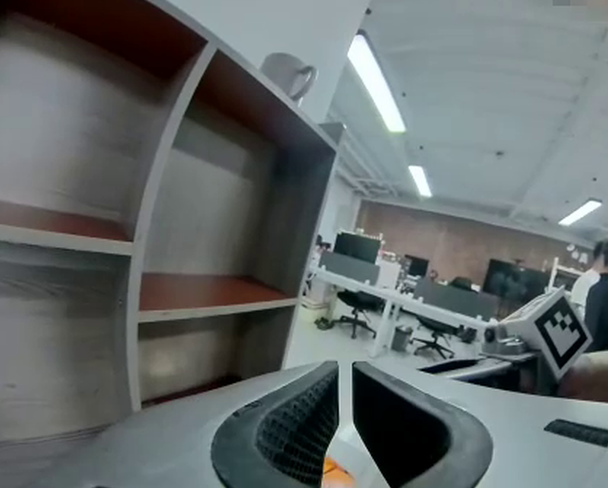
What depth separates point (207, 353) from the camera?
1.327ft

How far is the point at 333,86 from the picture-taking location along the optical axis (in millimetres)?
503

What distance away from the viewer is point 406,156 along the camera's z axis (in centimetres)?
316.6

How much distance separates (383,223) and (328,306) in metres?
2.462

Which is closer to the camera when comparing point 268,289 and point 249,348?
point 268,289

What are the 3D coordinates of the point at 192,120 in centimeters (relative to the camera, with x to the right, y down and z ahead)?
(-17.1, -18.5, 30.1)

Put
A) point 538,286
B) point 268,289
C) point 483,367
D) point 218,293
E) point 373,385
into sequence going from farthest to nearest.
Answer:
point 538,286 → point 268,289 → point 218,293 → point 483,367 → point 373,385

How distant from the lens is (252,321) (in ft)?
1.450

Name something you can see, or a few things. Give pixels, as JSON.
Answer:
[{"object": "orange pack", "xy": [335, 472]}]

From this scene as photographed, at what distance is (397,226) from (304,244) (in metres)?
4.474

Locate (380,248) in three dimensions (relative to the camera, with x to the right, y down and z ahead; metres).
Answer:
(0.876, 0.046, 2.427)

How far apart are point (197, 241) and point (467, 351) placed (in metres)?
3.859

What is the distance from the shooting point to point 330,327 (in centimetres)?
285.8

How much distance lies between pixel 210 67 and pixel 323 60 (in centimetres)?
37.7

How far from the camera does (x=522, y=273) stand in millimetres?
2982

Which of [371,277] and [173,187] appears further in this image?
[371,277]

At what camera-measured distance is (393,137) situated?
278.5 cm

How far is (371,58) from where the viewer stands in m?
1.272
